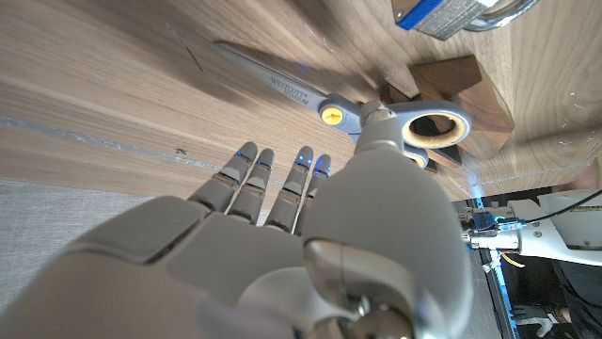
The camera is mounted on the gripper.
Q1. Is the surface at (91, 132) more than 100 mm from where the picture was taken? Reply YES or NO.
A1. YES

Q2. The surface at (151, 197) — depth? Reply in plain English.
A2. The camera is 496 mm from the surface at (151, 197).

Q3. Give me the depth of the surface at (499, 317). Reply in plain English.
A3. Depth: 1480 mm.

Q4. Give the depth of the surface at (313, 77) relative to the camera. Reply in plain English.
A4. Close to 176 mm.

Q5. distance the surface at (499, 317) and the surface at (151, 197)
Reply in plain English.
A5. ~2181 mm

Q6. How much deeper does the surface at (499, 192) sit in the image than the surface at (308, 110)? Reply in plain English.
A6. Roughly 434 mm farther from the camera.

